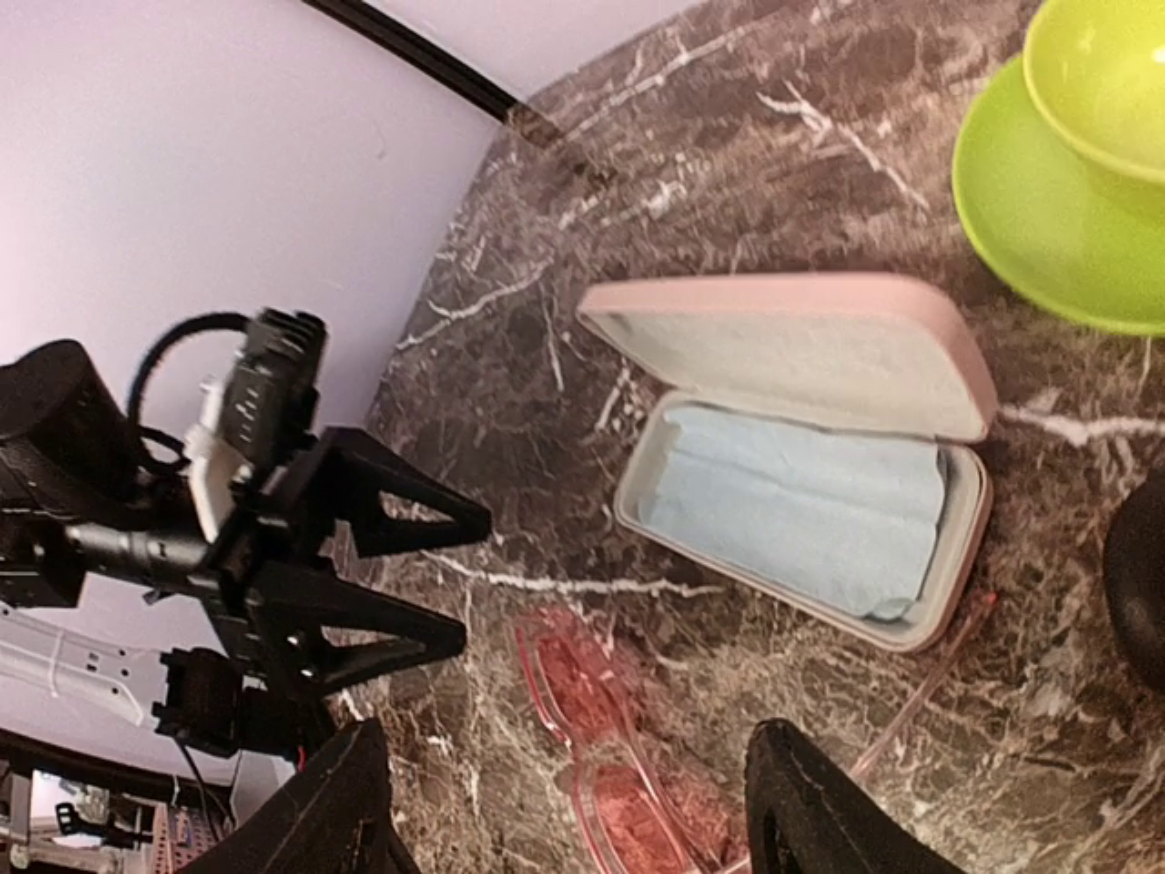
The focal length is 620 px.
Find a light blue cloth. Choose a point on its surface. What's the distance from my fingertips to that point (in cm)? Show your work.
Where the fingertips would meet: at (567, 754), depth ≈ 9.4 cm
Light blue cloth: at (827, 514), depth ≈ 21.5 cm
Ahead = object depth - fingertip depth = 21.5 - 9.4 = 12.1 cm
Right of the fingertips ≈ 9.6 cm
Down from the fingertips ≈ -2.4 cm
Total distance = sqrt(ahead^2 + right^2 + down^2) = sqrt(12.1^2 + 9.6^2 + (-2.4)^2) = 15.6 cm
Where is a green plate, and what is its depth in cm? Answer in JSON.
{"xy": [1078, 254], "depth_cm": 16.1}
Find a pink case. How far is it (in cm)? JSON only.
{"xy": [867, 354], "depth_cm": 18.4}
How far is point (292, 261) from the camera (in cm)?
65.9
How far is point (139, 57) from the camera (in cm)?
52.1
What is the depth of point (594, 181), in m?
0.469
